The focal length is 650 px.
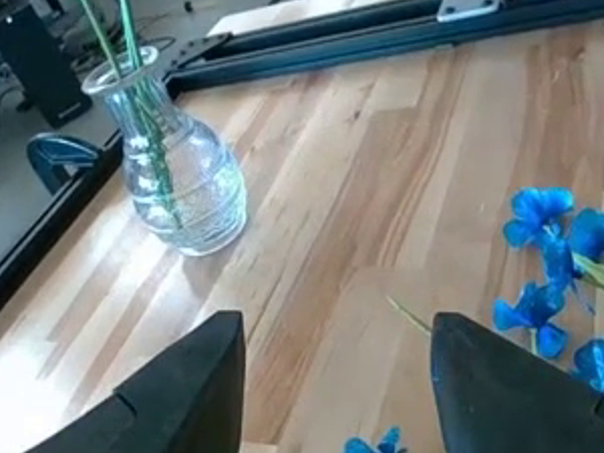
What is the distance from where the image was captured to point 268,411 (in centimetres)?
32.3

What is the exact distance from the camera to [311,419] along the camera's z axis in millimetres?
311

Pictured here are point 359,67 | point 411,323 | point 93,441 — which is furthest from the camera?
point 359,67

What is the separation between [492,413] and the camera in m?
0.08

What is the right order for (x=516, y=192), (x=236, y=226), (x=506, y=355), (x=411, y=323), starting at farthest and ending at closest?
(x=236, y=226), (x=516, y=192), (x=411, y=323), (x=506, y=355)

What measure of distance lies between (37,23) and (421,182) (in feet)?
10.62

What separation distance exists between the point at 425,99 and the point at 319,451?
11.66 inches

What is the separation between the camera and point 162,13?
13.548 ft

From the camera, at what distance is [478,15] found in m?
0.52

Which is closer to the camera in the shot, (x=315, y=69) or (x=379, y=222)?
(x=379, y=222)

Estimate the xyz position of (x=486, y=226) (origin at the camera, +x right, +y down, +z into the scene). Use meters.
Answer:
(0.103, 0.000, 0.367)

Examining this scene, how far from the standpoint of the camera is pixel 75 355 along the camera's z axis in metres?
0.41

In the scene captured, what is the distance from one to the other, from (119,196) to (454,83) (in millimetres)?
291

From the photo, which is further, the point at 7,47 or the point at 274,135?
the point at 7,47

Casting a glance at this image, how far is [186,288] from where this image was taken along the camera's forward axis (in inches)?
16.76

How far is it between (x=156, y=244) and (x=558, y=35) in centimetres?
34.1

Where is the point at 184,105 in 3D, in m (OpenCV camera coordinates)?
(-0.119, -0.122, 0.660)

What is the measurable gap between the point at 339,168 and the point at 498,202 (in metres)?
0.13

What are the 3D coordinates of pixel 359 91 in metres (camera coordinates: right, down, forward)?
(0.047, -0.112, 0.545)

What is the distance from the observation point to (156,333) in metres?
0.40

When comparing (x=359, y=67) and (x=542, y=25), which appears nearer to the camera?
(x=542, y=25)

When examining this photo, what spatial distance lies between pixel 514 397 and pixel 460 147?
37.3cm

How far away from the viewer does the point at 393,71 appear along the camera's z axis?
1.811 ft
